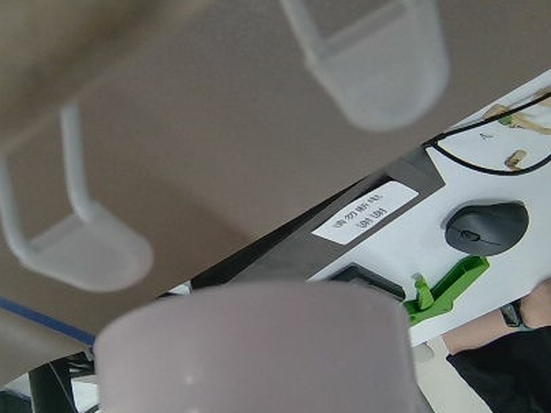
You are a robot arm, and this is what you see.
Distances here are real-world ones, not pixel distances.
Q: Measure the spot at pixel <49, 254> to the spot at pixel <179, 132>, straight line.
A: about 0.223 m
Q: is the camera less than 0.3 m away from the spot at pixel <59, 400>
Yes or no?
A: no
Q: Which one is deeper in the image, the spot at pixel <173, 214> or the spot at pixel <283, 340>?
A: the spot at pixel <173, 214>
